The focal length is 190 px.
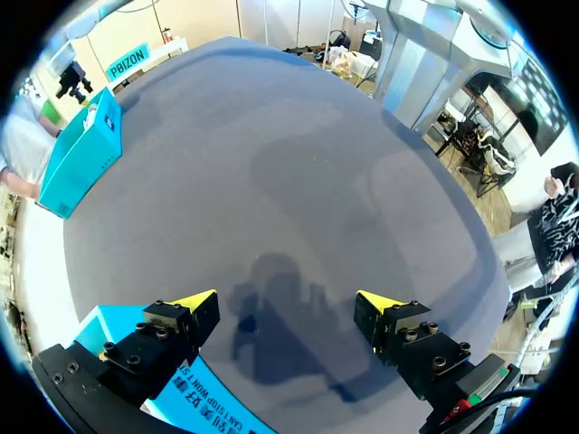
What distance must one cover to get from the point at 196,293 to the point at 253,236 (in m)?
0.12

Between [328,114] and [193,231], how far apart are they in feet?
1.20

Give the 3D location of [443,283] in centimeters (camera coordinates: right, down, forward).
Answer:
(29.0, 11.6, 25.4)

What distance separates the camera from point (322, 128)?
0.36m

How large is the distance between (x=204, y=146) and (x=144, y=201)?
0.16 meters

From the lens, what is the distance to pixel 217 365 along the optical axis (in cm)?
21.1

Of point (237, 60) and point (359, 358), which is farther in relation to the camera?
point (237, 60)

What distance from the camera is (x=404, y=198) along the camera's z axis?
308 millimetres

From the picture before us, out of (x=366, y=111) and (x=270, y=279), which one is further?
(x=366, y=111)

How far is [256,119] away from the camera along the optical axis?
36.4 cm

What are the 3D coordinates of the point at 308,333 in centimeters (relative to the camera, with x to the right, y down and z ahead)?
(2.8, 15.7, 23.4)

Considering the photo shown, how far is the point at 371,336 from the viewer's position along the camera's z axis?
81mm

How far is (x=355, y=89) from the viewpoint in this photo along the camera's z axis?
1.387ft

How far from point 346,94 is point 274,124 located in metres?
0.23

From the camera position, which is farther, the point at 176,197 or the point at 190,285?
the point at 176,197

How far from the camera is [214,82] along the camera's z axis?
42.9cm

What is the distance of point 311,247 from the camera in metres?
0.28

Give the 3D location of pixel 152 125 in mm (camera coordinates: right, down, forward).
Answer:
(-366, -260, 372)

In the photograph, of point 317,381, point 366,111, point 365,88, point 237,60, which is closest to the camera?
point 317,381

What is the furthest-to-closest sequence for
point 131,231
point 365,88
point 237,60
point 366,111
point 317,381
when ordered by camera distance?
1. point 365,88
2. point 237,60
3. point 366,111
4. point 131,231
5. point 317,381

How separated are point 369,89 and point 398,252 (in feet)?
7.18

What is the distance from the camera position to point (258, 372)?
0.21 meters

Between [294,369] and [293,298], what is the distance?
4.37 inches
